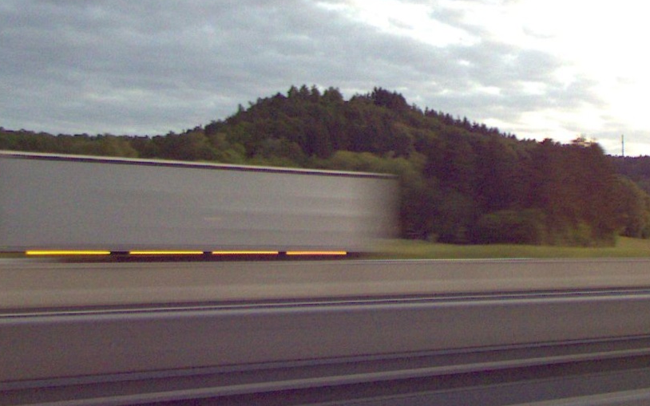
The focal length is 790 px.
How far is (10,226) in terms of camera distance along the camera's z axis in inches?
978

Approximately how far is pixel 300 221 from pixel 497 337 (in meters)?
25.4

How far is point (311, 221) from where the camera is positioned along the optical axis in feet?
94.3

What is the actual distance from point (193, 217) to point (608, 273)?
13.7m

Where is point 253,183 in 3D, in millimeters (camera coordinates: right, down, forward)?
(-2443, -662, 27981)

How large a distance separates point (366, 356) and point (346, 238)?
26280mm

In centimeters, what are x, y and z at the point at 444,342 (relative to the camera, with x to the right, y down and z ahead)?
(49, 55, 315)

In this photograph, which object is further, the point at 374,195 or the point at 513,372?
the point at 374,195

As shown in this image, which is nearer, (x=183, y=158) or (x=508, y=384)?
(x=508, y=384)

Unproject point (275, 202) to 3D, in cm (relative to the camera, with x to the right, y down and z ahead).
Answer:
(-172, -2, 2827)

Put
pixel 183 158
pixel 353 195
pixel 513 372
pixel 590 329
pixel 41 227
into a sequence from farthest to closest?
pixel 353 195
pixel 183 158
pixel 41 227
pixel 513 372
pixel 590 329

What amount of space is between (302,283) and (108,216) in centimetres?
918

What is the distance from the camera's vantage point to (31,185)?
25133 millimetres

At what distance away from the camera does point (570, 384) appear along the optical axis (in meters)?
8.85

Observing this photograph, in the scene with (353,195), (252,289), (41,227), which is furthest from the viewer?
(353,195)

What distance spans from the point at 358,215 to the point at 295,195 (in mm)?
2591

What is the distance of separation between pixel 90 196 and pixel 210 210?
12.5 ft

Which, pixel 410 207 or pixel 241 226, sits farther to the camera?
pixel 410 207

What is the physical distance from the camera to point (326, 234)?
95.1ft

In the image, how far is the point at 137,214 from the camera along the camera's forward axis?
26332 mm

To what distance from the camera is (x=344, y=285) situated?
65.1 ft

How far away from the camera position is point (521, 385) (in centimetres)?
625

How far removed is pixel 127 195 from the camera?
86.0 feet
